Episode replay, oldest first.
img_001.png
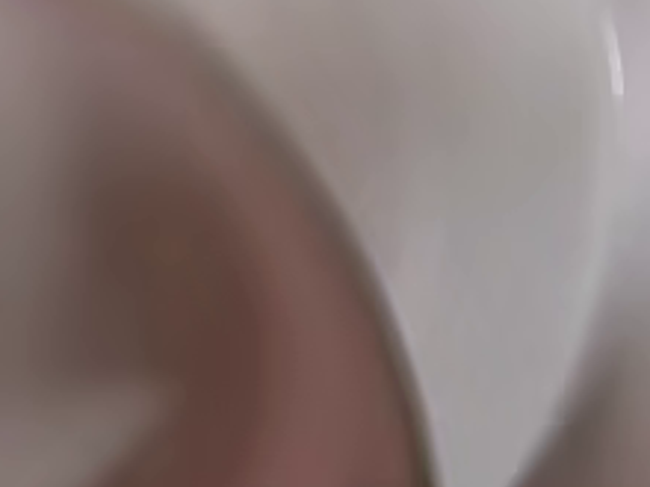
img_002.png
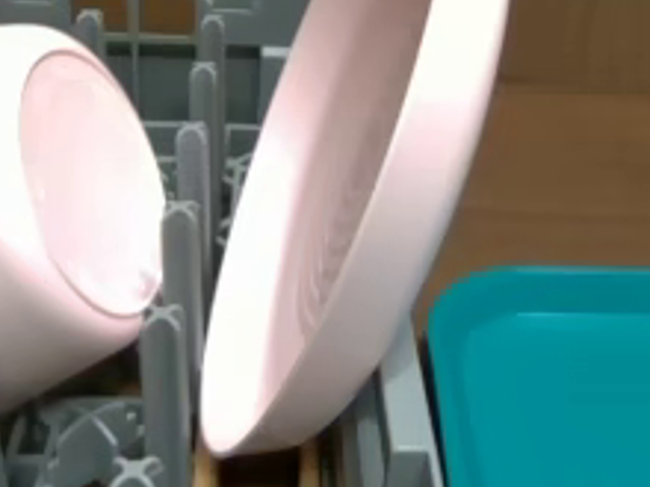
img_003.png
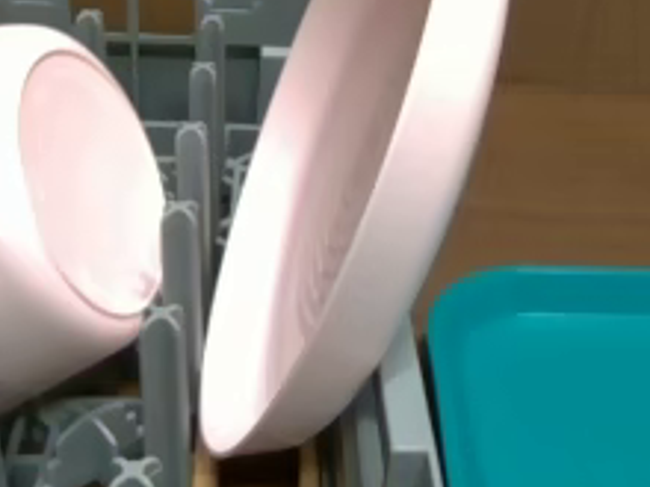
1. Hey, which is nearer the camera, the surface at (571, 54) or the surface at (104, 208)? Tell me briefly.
The surface at (104, 208) sits closer.
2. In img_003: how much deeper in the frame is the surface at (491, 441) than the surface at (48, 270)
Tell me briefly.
That's about 8.0 centimeters.
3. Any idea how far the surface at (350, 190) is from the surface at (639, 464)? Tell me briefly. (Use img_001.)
I get 5.4 centimeters.
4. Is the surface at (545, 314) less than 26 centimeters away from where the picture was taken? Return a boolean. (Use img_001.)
True
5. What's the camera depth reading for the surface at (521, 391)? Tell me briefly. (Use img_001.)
I'd say 12.5 centimeters.
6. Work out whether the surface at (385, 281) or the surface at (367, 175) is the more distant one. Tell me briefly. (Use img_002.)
The surface at (367, 175) is the farther one.
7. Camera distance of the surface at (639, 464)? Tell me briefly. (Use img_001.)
About 12.7 centimeters from the camera.
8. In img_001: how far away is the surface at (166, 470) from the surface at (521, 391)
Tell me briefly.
Roughly 4.7 centimeters.
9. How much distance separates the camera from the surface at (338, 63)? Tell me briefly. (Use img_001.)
11.3 centimeters or so.
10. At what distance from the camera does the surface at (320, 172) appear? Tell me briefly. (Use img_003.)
Around 32.6 centimeters.
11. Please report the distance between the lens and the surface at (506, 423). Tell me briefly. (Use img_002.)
It's 35.0 centimeters away.
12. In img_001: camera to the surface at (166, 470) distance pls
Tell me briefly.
12.7 centimeters from the camera.
